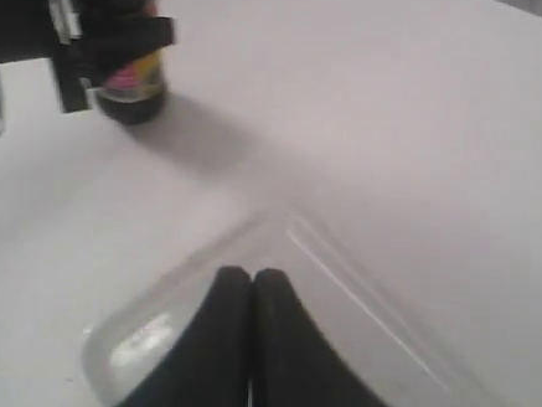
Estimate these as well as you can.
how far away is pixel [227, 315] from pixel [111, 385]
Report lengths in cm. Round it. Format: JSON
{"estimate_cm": 34}

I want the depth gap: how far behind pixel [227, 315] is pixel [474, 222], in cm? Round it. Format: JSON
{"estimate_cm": 38}

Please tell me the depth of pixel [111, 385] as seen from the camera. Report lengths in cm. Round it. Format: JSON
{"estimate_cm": 41}

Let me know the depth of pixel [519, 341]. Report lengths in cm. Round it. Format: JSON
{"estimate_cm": 42}

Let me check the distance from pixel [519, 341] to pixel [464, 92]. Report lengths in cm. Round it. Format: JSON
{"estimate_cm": 23}

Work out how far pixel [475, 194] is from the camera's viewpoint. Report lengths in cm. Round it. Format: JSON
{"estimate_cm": 49}

